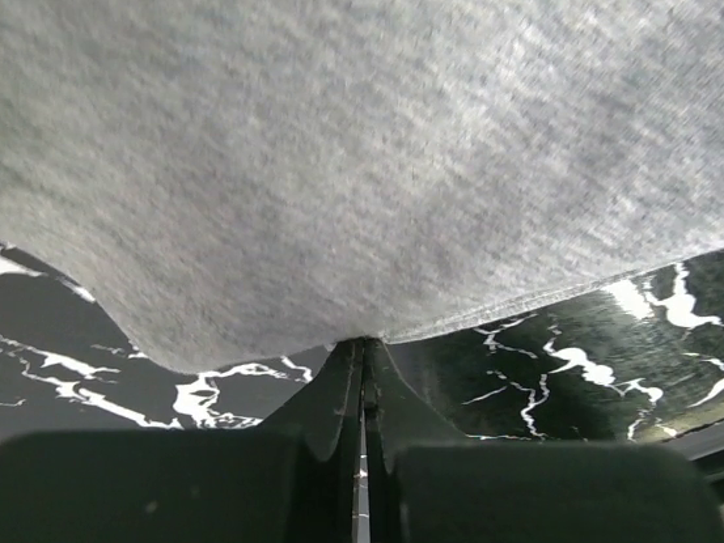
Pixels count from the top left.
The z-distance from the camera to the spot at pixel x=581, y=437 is 19.4 cm.
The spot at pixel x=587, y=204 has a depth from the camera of 11.4 cm.
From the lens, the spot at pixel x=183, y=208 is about 11.3 cm away.
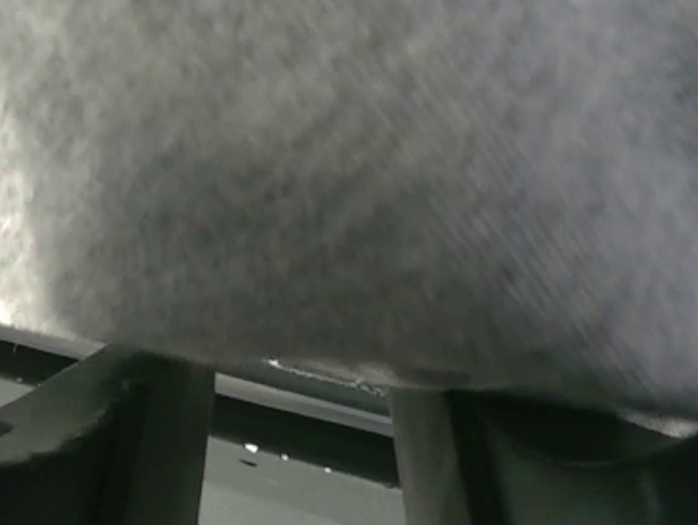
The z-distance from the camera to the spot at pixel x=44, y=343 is 21.4 cm.
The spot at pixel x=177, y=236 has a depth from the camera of 6.4 cm.
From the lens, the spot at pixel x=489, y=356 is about 6.9 cm away.
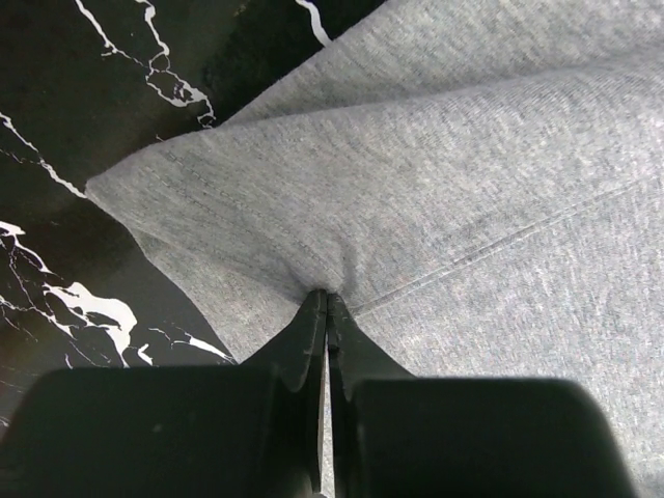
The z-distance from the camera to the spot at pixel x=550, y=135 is 10.0 cm.
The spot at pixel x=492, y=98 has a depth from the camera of 9.8 cm.
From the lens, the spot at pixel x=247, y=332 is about 16.3 cm away.
